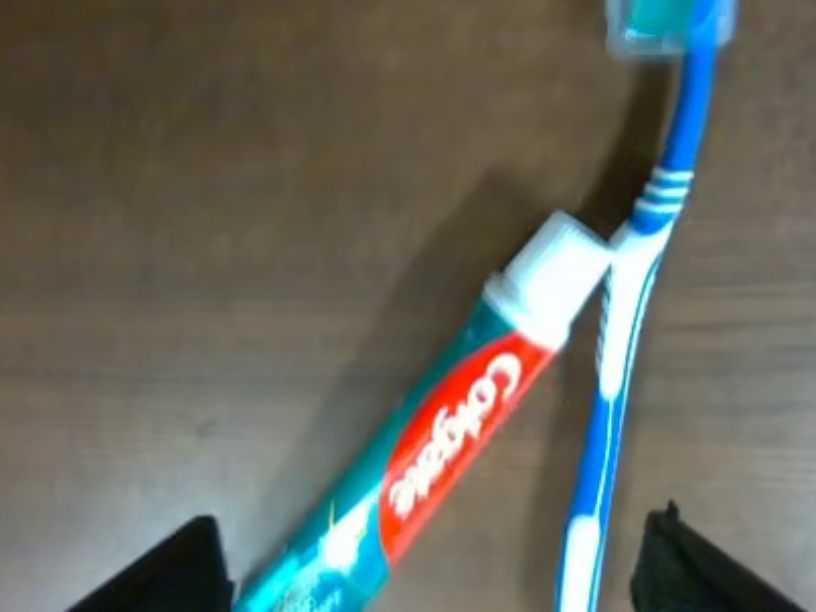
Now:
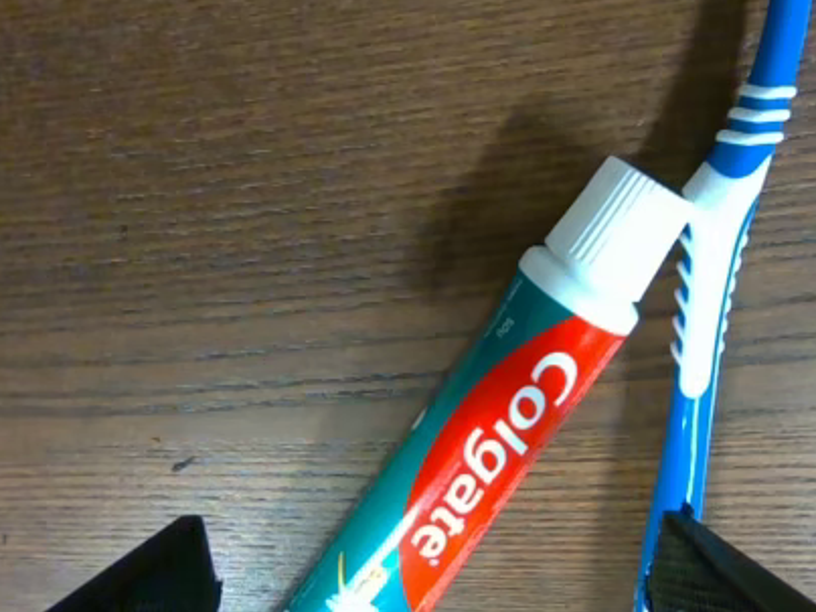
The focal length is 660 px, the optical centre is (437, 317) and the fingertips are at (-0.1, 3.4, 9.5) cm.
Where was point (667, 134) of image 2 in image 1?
[601, 194]
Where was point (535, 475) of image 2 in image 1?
[486, 449]
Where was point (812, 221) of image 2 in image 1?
[705, 269]
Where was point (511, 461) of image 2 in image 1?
[467, 439]
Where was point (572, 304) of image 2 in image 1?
[518, 323]
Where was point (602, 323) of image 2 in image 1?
[539, 338]
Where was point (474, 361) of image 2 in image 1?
[443, 360]
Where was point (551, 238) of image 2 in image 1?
[508, 270]
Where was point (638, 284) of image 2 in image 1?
[571, 310]
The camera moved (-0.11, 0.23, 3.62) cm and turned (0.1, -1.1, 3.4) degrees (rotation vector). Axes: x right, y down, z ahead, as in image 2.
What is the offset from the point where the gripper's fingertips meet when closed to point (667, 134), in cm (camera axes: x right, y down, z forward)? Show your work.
Match in image 1: (601, 194)
Lens distortion: small
Without the rotation = (601, 194) rotated by (-0.1, 1.1, -3.4) degrees = (607, 185)
Shift in x = 607 - 667 = -60 px
Pixels from centre = 607 - 437 = 170 px
Depth = (focal length * move right - pixels from centre * move ahead) / shift = (660 * (-0.11) - 170 * 3.62) / (-60) = (-72.6 - 615.4) / (-60) = -688 / (-60) = 11.5 cm
Right of the camera = (x - centre x) * depth / focal length = (667 - 437) * 11.5 / 660 = 4.0 cm
Down from the camera = (y - centre y) * depth / focal length = (134 - 317) * 11.5 / 660 = -3.2 cm
From the fingertips = (right, down, depth) - fingertips = (4.0, -3.2, 11.5) - (-0.1, 3.4, 9.5) = (4.1, -6.6, 2.0) cm
Would closing now pinch that exact spot? no
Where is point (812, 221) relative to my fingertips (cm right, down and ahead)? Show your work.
Match in image 1: (705, 269)
Lens distortion: small
Without the rotation = (705, 269) rotated by (-0.1, 1.1, -3.4) degrees = (717, 253)
Shift in x = 717 - 812 = -95 px
Pixels from centre = 717 - 437 = 280 px
Depth = (focal length * move right - pixels from centre * move ahead) / shift = (660 * (-0.11) - 280 * 3.62) / (-95) = (-72.6 - 1013.6) / (-95) = -1086.2 / (-95) = 11.4 cm
Right of the camera = (x - centre x) * depth / focal length = (812 - 437) * 11.4 / 660 = 6.5 cm
Down from the camera = (y - centre y) * depth / focal length = (221 - 317) * 11.4 / 660 = -1.7 cm
From the fingertips = (right, down, depth) - fingertips = (6.5, -1.7, 11.4) - (-0.1, 3.4, 9.5) = (6.6, -5.1, 1.9) cm
Would closing now pinch that exact spot? no
